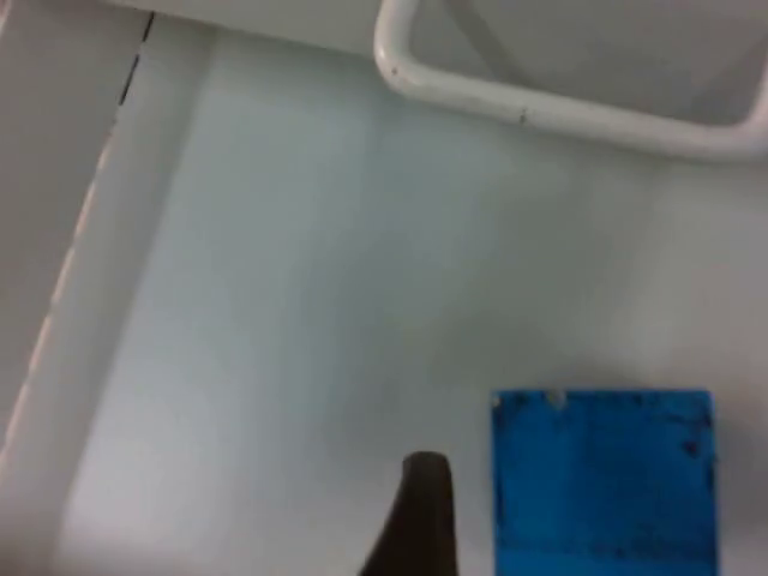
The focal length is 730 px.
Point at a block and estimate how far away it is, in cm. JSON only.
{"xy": [605, 480], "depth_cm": 16.9}
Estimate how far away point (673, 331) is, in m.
0.234
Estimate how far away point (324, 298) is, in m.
0.249
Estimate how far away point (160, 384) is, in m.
0.246
